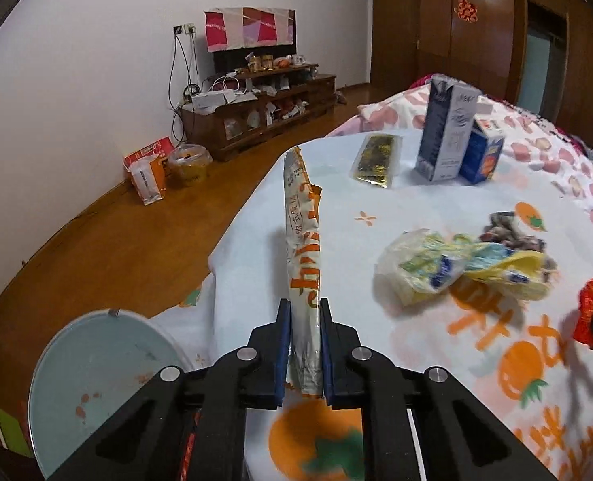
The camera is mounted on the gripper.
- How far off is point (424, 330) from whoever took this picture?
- Around 146 mm.
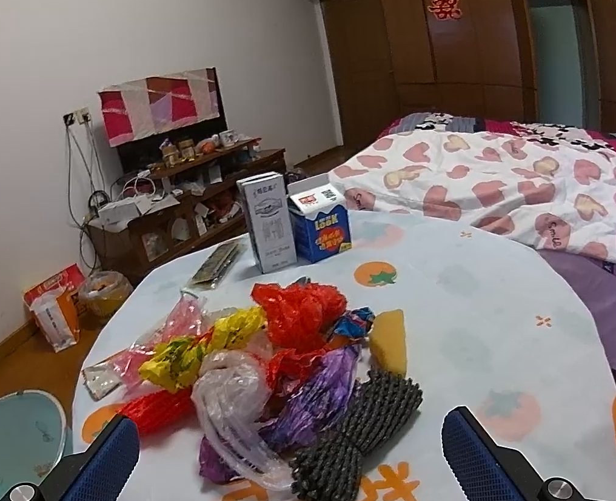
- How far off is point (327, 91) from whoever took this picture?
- Around 4270 mm.
